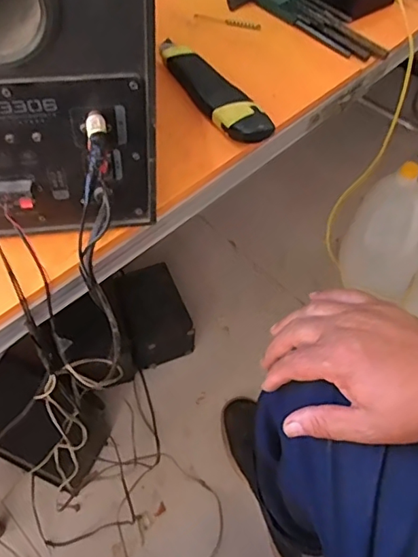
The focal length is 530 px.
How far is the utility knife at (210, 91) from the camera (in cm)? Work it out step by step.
Opposite edges: (163, 42), (262, 141)
Actual size across the view ≈ 12.9 cm
Size in pixels = √((262 - 163)² + (141 - 42)²) = 140 px
Depth = focal length × actual size / size in pixels = 530 × 12.9 / 140 = 48.8 cm
